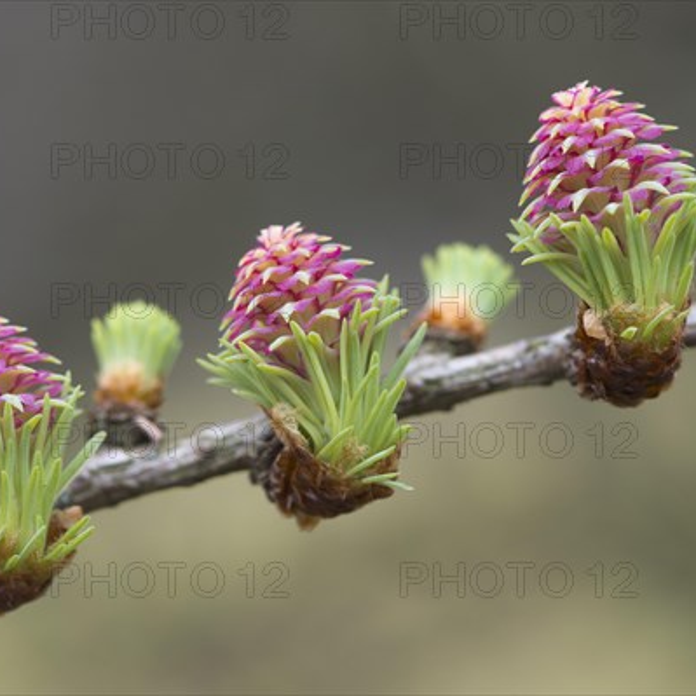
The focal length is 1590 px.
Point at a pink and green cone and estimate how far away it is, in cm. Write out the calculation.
Pixel: (614, 236)
Endpoints: (590, 86), (642, 396)
Apparent size = sqrt((642 - 590)**2 + (396 - 86)**2) = 314 px
Physical size ~ 2.2 cm
Distance from the camera = focal length * physical size / apparent size = 1590 * 2.2 / 314 = 11.1 cm
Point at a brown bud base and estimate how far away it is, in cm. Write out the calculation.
Pixel: (311, 480)
Endpoints: (253, 464), (391, 494)
Apparent size = sqrt((391 - 253)**2 + (494 - 464)**2) = 141 px
Physical size ~ 1.0 cm
Distance from the camera = focal length * physical size / apparent size = 1590 * 1.0 / 141 = 11.3 cm
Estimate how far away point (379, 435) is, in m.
0.112
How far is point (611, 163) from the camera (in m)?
0.108
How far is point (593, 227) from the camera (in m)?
0.108
